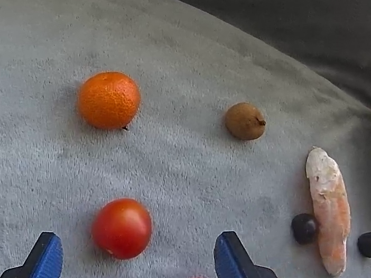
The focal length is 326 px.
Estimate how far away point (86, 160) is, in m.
0.194
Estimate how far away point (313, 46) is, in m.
0.320
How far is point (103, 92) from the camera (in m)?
0.184
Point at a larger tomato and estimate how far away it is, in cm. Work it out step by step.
Location: (122, 227)
Endpoints: (98, 211), (148, 245)
Apparent span = √((148 − 98)² + (245 − 211)²) = 60 px
True span ≈ 3.2 cm
Distance from the camera = focal length × true span ÷ apparent span = 326 × 3.2 ÷ 60 = 17.4 cm
